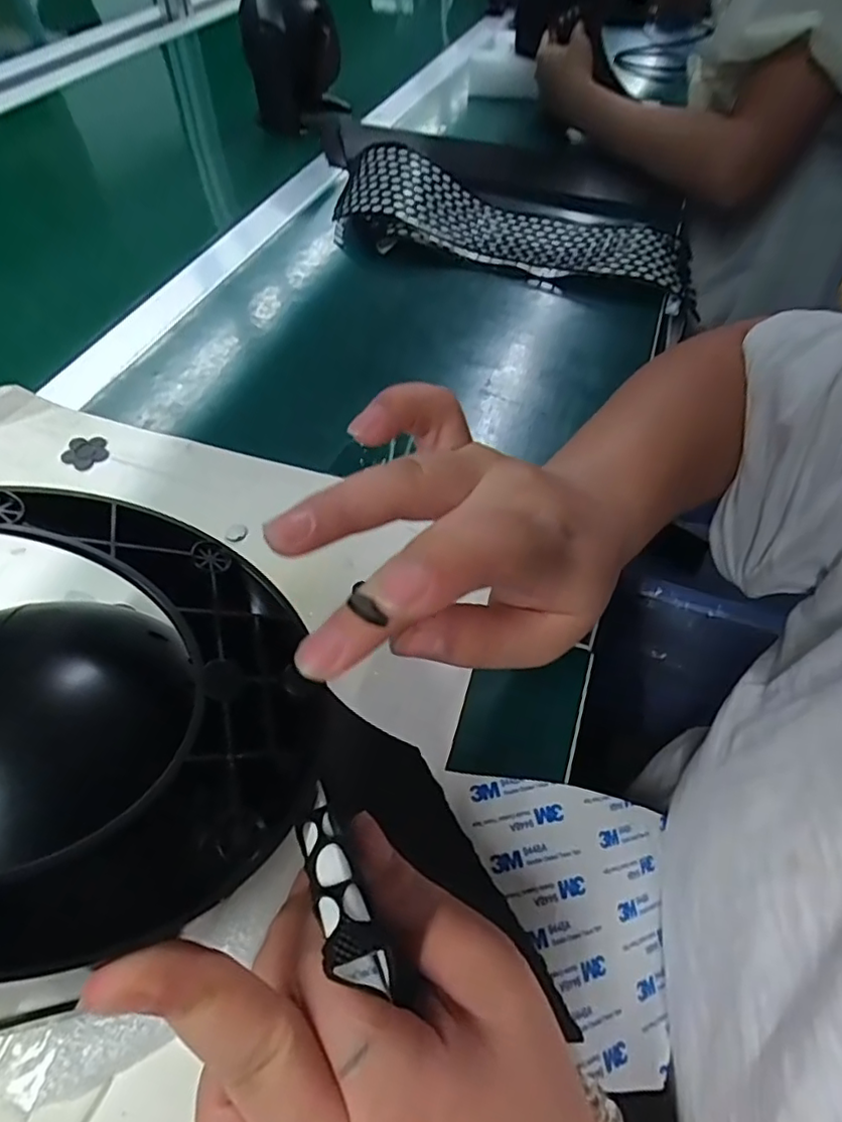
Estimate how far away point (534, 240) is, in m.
0.518
